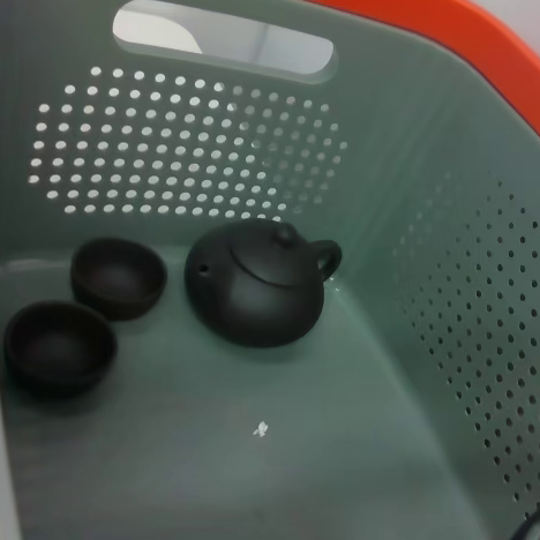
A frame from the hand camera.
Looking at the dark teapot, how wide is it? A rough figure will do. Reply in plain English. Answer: The dark teapot measures 8 centimeters across.
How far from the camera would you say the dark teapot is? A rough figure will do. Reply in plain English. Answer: From the lens, the dark teapot is about 37 centimeters away.
